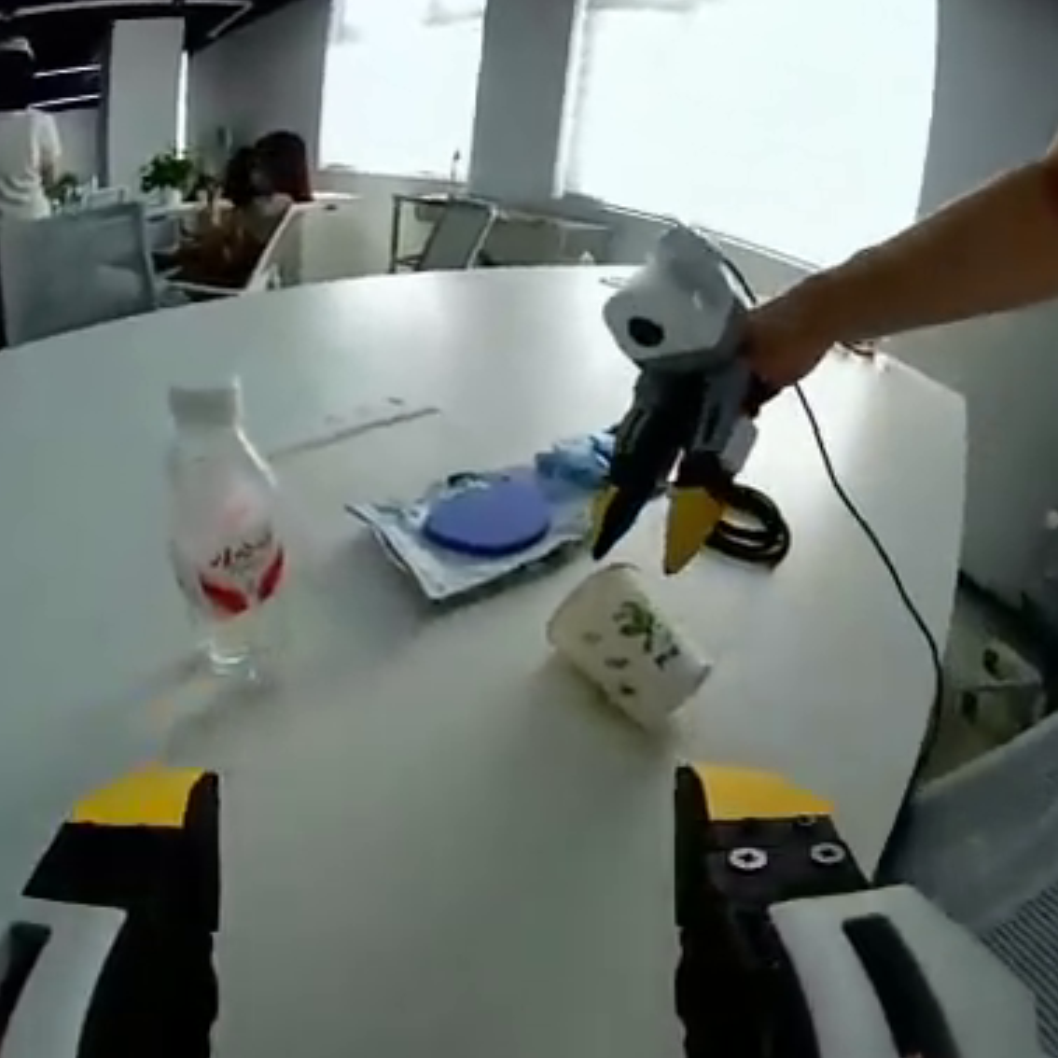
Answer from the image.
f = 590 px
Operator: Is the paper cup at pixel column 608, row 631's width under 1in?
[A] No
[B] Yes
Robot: A
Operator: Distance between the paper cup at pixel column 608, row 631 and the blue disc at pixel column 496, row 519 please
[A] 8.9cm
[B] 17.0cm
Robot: B
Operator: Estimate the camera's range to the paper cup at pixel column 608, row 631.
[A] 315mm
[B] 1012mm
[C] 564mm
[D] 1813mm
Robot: A
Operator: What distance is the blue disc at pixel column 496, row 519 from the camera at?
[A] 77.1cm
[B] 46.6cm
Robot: B
